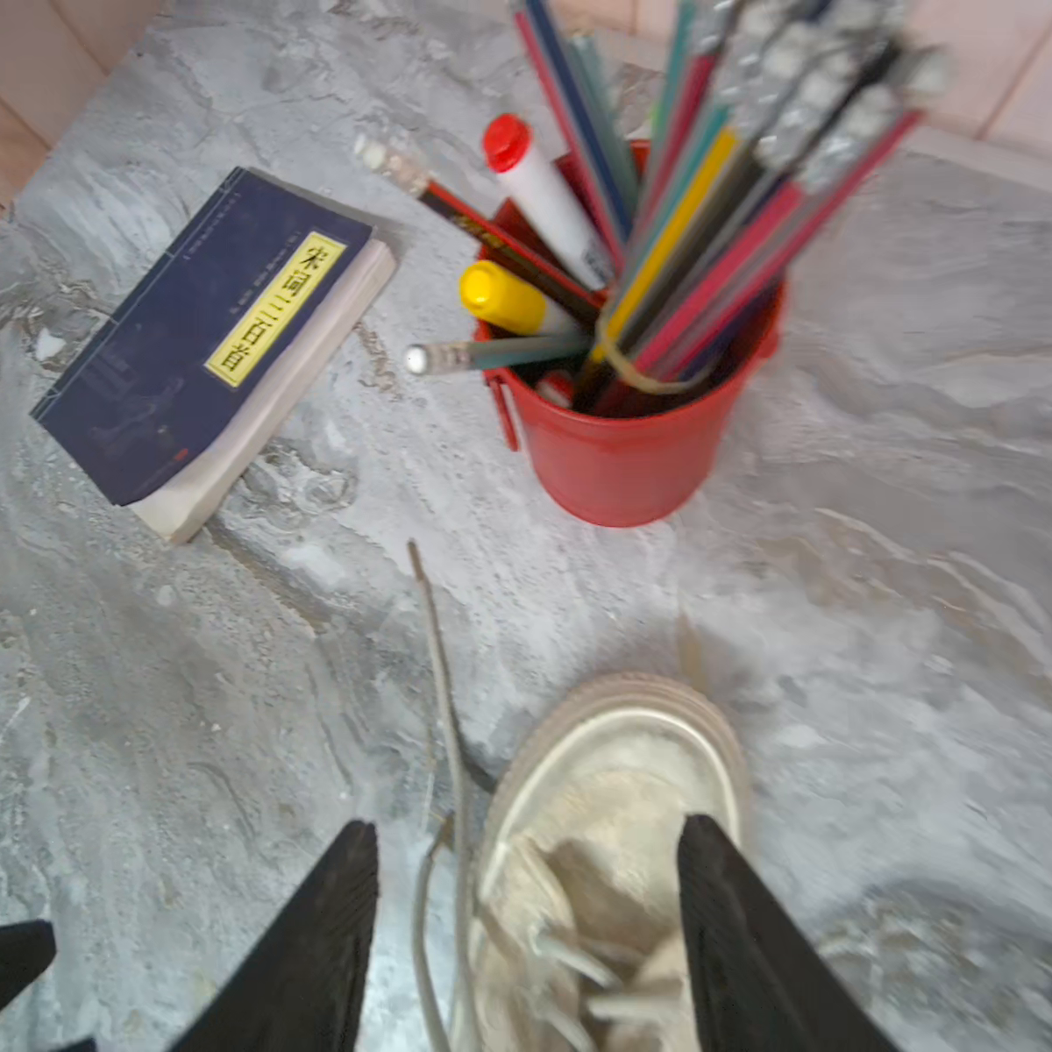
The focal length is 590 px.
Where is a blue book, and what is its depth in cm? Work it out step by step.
Pixel: (216, 336)
Edges: (98, 491), (330, 201)
Apparent size = sqrt((330 - 98)^2 + (491 - 201)^2) = 371 px
True size ≈ 19.3 cm
Distance from the camera = focal length * true size / apparent size = 590 * 19.3 / 371 = 30.7 cm
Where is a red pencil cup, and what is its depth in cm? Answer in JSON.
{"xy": [626, 457], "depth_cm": 20.0}
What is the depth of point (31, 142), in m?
0.421
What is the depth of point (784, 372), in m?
0.289
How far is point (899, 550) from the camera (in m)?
0.259
